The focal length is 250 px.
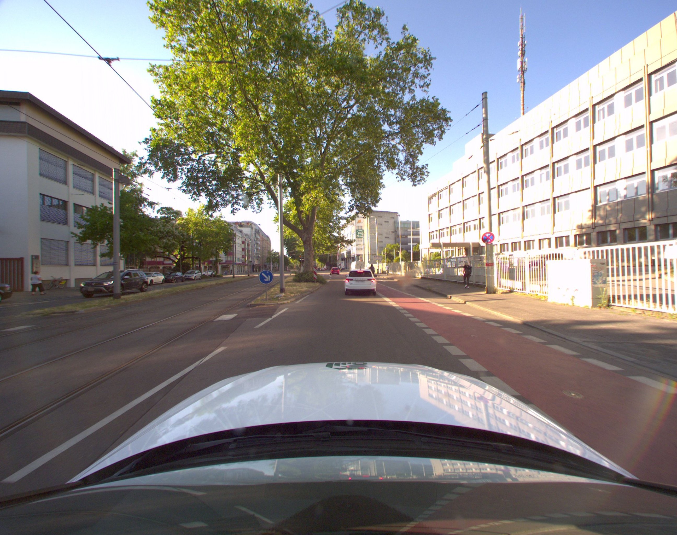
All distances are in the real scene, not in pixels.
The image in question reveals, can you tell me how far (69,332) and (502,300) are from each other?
555 inches

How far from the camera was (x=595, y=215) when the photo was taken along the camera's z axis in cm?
2911

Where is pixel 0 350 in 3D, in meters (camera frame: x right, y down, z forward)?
(-6.94, 1.68, 5.13)

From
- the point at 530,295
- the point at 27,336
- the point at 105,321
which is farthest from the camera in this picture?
the point at 530,295

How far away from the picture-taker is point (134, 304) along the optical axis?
38.4ft

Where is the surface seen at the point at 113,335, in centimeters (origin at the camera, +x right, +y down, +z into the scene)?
(-553, 165, 609)

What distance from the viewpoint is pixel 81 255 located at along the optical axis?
25.4 m

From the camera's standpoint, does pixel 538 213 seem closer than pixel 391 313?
No

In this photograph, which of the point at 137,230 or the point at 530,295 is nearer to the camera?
the point at 530,295

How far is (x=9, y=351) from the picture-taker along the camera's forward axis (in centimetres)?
498

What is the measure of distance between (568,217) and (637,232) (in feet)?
23.2

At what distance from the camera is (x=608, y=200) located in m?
28.2

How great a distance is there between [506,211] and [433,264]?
27.0 metres

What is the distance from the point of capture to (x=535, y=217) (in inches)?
1443

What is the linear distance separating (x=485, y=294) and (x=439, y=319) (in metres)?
6.33

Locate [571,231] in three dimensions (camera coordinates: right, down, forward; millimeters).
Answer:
(28631, -4314, 31773)

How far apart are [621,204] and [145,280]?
45458mm

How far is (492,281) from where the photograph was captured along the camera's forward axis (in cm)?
1429

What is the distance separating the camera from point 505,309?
854 centimetres

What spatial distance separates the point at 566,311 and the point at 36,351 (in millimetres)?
12954

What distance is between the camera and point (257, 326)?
259 inches

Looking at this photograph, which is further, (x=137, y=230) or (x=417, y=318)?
(x=137, y=230)

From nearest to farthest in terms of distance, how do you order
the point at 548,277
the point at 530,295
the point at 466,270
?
the point at 548,277
the point at 530,295
the point at 466,270
